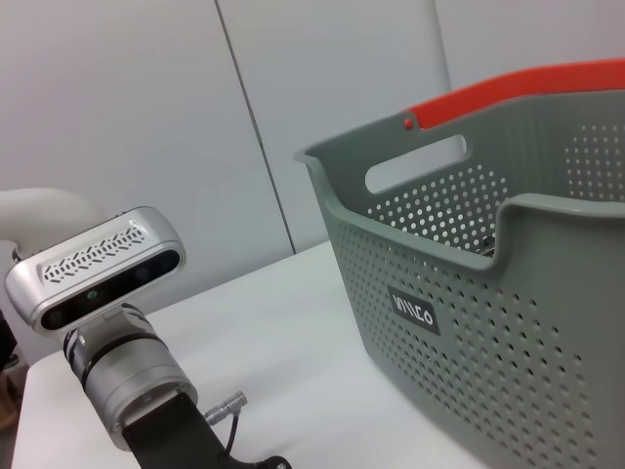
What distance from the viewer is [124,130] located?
783 millimetres

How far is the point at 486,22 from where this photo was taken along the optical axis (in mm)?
808

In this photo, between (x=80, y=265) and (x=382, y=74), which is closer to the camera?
(x=80, y=265)

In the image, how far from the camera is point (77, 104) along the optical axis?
759mm

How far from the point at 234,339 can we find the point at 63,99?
1.238 feet

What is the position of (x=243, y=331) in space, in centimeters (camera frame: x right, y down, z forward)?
(-8.6, 10.9, 68.0)

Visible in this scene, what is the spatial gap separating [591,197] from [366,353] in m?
0.250

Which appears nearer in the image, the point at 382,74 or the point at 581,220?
the point at 581,220

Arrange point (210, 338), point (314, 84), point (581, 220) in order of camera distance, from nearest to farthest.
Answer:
point (581, 220)
point (210, 338)
point (314, 84)

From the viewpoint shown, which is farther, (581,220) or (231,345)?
(231,345)

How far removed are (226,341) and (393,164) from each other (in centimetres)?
40.1

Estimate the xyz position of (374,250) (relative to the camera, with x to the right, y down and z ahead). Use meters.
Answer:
(0.038, 0.009, 0.402)

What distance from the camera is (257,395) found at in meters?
0.547

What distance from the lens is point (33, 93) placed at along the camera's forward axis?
0.741 meters

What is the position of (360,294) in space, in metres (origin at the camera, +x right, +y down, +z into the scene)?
(0.034, 0.047, 0.478)

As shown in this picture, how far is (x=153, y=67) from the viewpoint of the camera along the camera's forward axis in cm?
77.1

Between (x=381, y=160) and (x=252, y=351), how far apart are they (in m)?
0.246

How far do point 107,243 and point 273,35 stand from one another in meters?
0.516

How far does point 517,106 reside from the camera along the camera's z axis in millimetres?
568

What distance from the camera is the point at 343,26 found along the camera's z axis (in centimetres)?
83.0

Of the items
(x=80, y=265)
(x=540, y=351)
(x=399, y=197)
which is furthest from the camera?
(x=399, y=197)

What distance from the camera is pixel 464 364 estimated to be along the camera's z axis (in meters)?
0.346

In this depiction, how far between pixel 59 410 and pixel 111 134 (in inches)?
13.81
